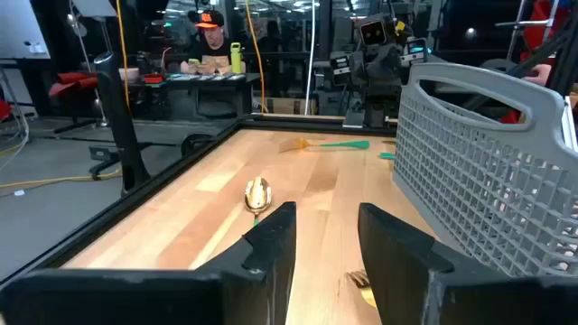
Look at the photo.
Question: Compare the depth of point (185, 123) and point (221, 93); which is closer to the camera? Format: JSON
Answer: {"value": "point (221, 93)"}

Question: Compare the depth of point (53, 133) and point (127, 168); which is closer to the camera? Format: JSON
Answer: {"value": "point (127, 168)"}

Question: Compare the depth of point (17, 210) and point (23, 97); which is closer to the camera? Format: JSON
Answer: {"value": "point (17, 210)"}

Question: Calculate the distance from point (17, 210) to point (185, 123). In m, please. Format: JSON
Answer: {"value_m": 1.82}

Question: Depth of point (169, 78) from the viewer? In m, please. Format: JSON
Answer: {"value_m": 2.12}

